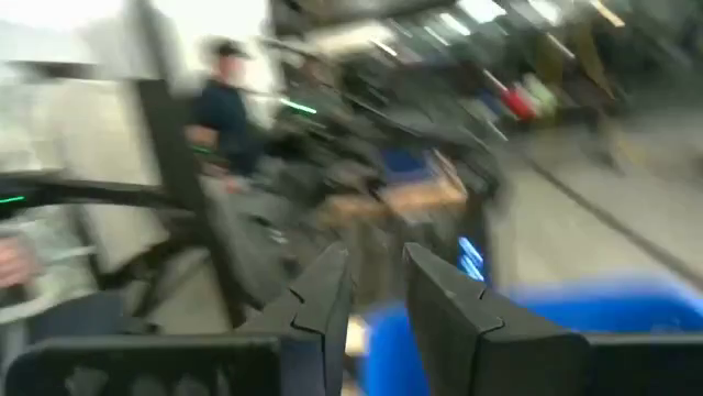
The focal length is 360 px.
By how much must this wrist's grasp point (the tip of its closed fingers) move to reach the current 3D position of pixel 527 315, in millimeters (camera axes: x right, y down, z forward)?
(21, 3, -47)

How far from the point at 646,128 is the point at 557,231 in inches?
91.27

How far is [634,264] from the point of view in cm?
203.4

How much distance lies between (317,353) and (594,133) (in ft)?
15.035

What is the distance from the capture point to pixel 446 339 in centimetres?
7.1

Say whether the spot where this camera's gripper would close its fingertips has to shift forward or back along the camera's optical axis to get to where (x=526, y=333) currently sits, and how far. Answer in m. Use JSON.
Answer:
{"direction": "back", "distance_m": 0.053}

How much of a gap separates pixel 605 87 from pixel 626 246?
2.253 meters

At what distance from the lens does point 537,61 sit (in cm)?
358.1

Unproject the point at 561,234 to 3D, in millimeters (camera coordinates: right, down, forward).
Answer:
(1483, 277, 2479)

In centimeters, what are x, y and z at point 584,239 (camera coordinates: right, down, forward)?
(158.3, 29.6, 238.2)

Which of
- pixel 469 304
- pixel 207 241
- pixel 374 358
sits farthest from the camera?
pixel 207 241

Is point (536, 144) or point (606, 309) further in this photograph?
point (536, 144)

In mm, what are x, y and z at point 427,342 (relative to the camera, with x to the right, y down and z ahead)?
(18, 34, 83)

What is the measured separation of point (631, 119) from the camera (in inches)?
148.16

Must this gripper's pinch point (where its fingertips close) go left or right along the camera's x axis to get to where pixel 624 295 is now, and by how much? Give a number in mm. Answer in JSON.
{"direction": "right", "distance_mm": 341}

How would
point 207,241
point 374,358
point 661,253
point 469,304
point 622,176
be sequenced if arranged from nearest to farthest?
1. point 469,304
2. point 374,358
3. point 207,241
4. point 661,253
5. point 622,176

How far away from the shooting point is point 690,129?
363.3 centimetres

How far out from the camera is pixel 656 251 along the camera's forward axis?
6.847ft

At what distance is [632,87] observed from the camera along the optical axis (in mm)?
3662

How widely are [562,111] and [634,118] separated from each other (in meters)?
0.796

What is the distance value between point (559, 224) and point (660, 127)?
2.296m

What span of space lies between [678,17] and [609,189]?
2.080 meters

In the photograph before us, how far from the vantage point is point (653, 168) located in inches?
120.94

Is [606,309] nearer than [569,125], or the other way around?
[606,309]

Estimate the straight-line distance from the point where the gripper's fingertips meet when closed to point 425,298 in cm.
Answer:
2.8

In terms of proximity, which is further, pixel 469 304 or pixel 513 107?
pixel 513 107

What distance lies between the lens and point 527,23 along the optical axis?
3465mm
